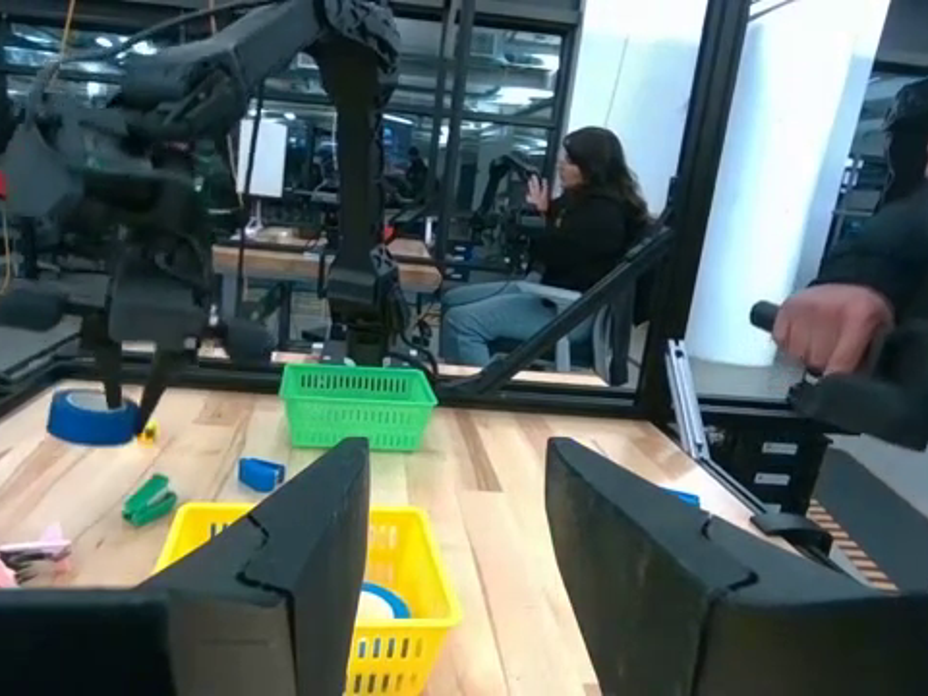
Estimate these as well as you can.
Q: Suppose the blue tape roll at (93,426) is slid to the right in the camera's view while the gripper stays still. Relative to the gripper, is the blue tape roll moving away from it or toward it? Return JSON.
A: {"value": "toward it"}
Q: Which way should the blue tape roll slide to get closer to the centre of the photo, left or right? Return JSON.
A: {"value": "right"}
